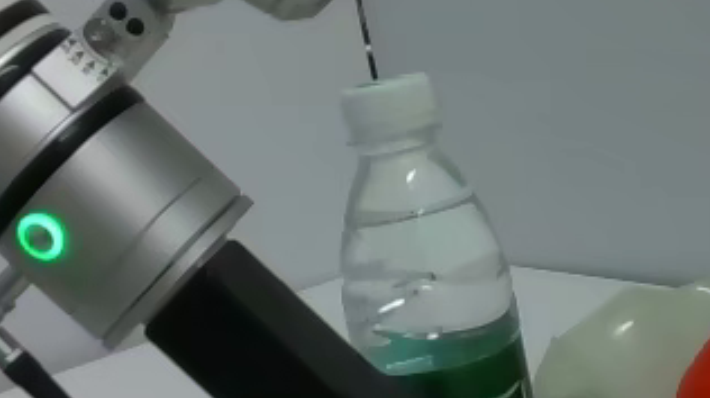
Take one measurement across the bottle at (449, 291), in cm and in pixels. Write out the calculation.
Physical size: about 5.8 cm
Endpoints: (346, 315), (511, 277)
Apparent size = sqrt((511 - 346)^2 + (315 - 277)^2) = 169 px
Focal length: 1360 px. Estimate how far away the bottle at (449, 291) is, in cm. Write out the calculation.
Distance = focal length * physical size / apparent size = 1360 * 5.8 / 169 = 46.7 cm
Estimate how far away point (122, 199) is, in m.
0.348
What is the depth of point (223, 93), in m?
0.964
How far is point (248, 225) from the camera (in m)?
0.977
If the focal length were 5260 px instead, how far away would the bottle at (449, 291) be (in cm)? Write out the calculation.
Distance = focal length * physical size / apparent size = 5260 * 5.8 / 169 = 180.5 cm
